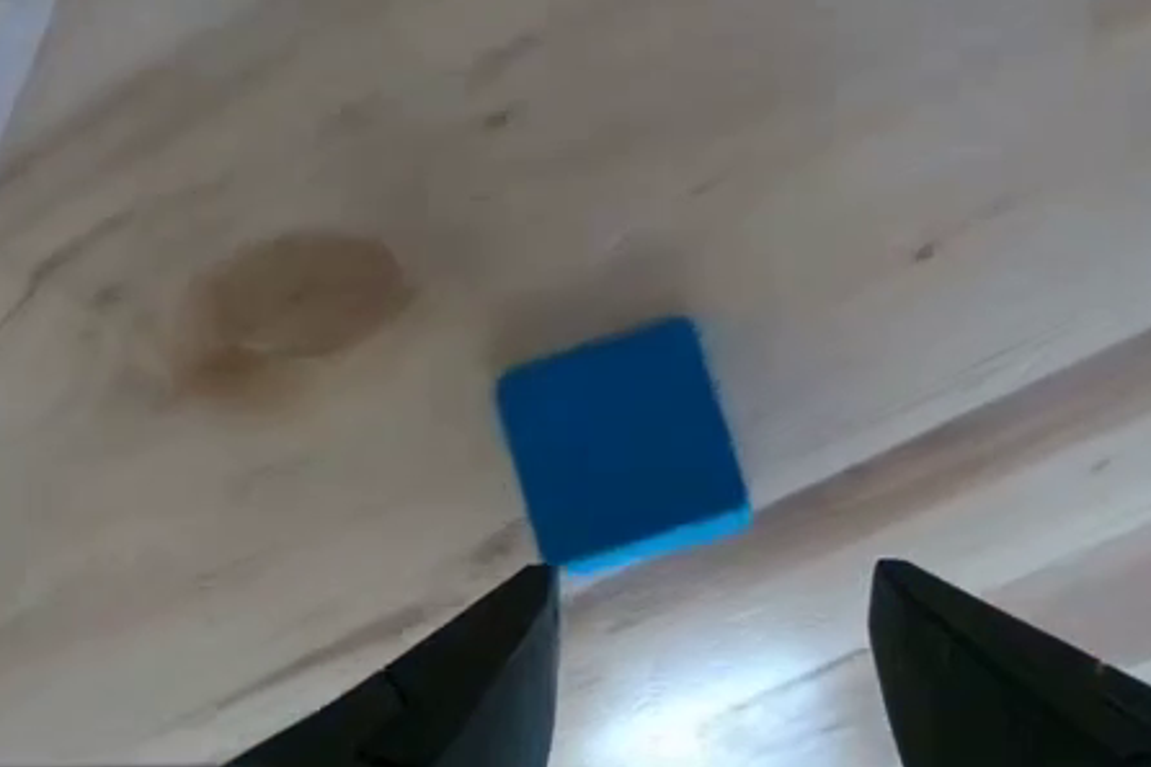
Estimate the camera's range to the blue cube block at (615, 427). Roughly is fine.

approx. 12 centimeters

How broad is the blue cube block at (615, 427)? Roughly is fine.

approx. 3 centimeters

